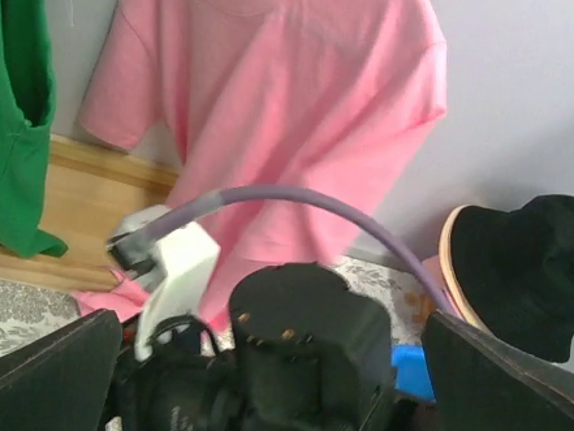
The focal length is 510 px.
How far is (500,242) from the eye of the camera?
71.7cm

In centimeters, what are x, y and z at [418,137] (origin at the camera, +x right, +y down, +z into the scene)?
(10.4, -6.1, 40.7)

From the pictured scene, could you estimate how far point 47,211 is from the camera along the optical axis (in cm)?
71.8

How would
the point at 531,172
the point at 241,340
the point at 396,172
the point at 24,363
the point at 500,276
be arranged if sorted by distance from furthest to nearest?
the point at 531,172, the point at 500,276, the point at 396,172, the point at 241,340, the point at 24,363

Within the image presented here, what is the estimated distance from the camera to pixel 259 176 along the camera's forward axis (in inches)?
21.81

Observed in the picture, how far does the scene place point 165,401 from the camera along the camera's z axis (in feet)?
0.865

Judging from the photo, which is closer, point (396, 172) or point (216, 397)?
point (216, 397)

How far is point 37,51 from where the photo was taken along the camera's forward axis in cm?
40.1

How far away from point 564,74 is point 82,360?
2.424ft

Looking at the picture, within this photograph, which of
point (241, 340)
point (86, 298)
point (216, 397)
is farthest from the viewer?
point (86, 298)

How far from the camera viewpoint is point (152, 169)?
2.632 feet

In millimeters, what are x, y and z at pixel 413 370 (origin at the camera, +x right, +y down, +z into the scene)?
(164, 202, 645)

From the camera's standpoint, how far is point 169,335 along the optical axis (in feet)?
0.929

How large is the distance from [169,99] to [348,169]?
13.16 inches

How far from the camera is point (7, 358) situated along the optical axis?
0.327 ft

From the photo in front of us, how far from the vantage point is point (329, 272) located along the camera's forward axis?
23.1 cm

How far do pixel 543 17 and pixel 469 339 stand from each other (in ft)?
2.104

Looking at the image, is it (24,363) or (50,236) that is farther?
(50,236)

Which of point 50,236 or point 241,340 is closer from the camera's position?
point 241,340

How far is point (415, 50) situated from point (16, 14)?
0.977ft

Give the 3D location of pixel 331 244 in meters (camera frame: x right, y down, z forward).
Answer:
(0.039, 0.026, 0.444)

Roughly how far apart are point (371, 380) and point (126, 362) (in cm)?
12.7

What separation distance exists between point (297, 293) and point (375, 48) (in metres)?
0.255
